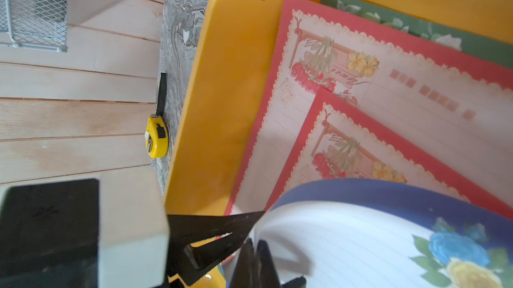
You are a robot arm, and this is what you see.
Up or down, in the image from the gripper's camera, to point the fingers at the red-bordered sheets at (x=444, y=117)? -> up
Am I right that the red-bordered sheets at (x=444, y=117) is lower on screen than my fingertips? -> no
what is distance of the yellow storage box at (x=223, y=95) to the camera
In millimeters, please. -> 172 mm
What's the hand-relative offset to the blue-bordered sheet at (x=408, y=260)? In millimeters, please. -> right by 62 mm; down by 5 mm; forward by 2 mm
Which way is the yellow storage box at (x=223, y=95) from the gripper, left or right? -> left
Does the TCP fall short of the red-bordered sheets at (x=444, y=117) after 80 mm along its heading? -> no
